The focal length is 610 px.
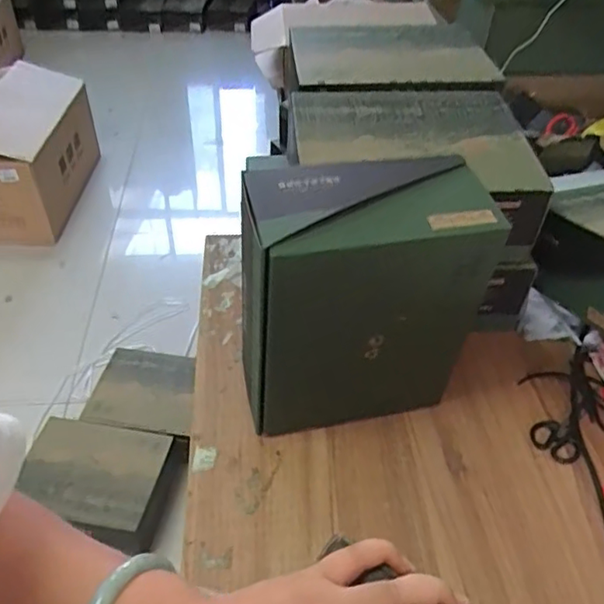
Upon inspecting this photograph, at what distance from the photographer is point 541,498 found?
74.0 centimetres

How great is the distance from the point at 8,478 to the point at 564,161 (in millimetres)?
1083

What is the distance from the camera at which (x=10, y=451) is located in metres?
0.34

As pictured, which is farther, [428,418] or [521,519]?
[428,418]

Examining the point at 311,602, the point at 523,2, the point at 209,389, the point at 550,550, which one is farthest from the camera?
the point at 523,2

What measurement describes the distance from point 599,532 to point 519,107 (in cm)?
85.0

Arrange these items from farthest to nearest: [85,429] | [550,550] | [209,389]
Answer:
1. [85,429]
2. [209,389]
3. [550,550]

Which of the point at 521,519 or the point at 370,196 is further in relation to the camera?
the point at 521,519

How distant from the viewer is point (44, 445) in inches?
56.67

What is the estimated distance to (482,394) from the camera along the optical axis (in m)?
0.86

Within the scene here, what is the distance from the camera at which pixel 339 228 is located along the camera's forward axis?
1.922 ft

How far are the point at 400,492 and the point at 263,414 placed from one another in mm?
195

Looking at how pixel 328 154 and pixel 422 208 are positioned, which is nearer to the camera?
pixel 422 208

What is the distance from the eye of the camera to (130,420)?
156.9cm

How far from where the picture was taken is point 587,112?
1351mm

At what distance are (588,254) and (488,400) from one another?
0.777ft

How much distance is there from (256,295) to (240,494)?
266 millimetres

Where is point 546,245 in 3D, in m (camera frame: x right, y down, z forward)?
(0.339, -0.078, 0.837)

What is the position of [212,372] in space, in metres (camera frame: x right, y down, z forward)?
(-0.133, 0.104, 0.897)

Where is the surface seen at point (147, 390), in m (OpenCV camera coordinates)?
(-0.415, 0.238, 1.631)

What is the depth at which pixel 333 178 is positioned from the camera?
25.16 inches

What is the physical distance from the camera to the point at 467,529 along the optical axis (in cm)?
71.3

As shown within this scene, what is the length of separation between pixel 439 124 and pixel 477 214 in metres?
0.33
